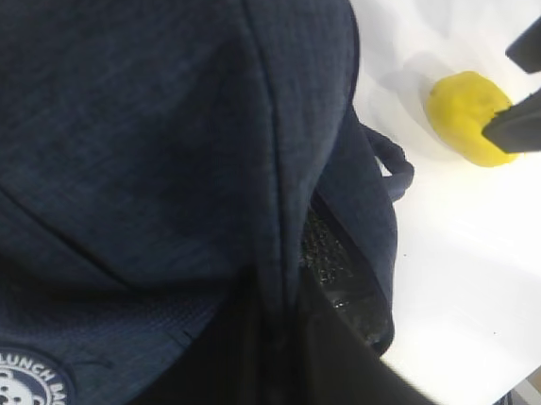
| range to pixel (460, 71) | 33.7 centimetres |
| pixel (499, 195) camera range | 34.7 centimetres |
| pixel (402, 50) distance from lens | 32.9 centimetres |
